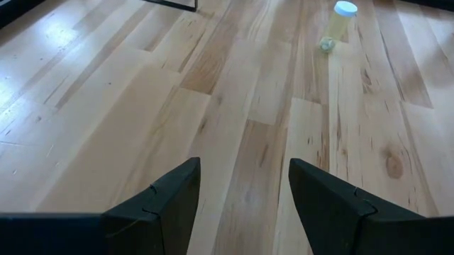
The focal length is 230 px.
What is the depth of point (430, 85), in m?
0.304
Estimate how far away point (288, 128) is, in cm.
23.8
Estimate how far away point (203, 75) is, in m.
0.269
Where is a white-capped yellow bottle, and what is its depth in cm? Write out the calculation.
Pixel: (341, 14)
Edge pixels: (328, 22), (345, 31)
Apparent size = √((345 − 328)² + (31 − 22)²) = 19 px
Physical size ≈ 2.4 cm
Distance from the camera = focal length × physical size ÷ apparent size = 230 × 2.4 ÷ 19 = 29.1 cm
